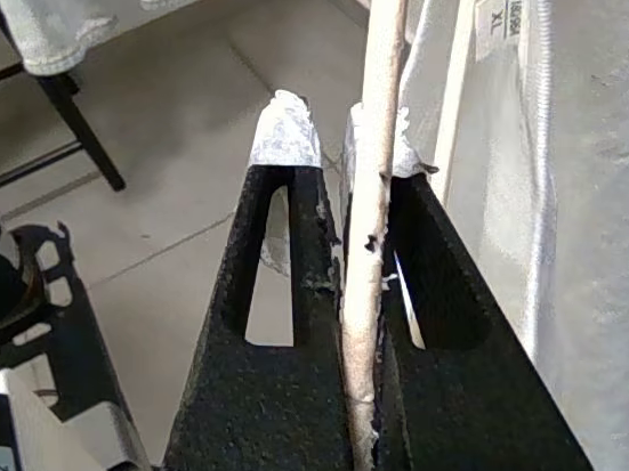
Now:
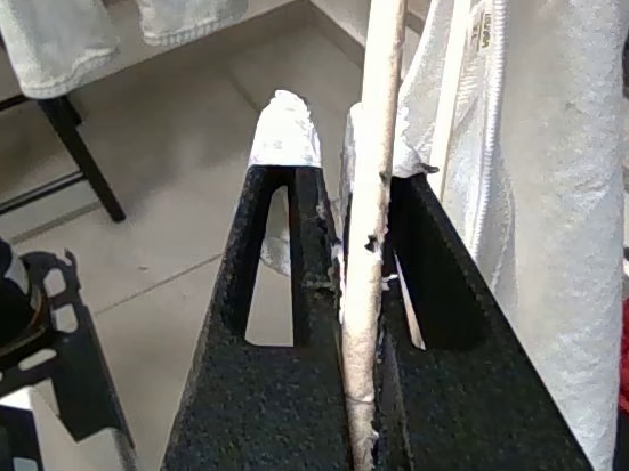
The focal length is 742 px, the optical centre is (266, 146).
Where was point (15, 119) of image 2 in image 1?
[9, 90]
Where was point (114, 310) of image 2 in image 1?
[116, 280]
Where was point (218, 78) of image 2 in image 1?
[216, 41]
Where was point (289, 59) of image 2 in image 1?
[287, 21]
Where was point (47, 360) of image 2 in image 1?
[42, 335]
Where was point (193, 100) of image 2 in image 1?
[191, 65]
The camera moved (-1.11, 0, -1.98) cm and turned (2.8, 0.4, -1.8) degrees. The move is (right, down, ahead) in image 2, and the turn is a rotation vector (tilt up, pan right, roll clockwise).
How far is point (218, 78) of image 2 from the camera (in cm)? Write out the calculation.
Same point in image 1: (216, 41)
Lens distortion: small
Without the rotation = (216, 41) rotated by (-2.8, -0.4, 1.8) degrees = (214, 76)
Disparity in x = 214 - 218 = -4 px, too small to triangulate
Depth ≈ 177.1 cm
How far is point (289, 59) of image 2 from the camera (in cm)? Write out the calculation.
Same point in image 1: (287, 21)
Lens distortion: small
Without the rotation = (287, 21) rotated by (-2.8, -0.4, 1.8) degrees = (285, 59)
Disparity in x = 285 - 289 = -4 px, too small to triangulate
Depth ≈ 177.1 cm
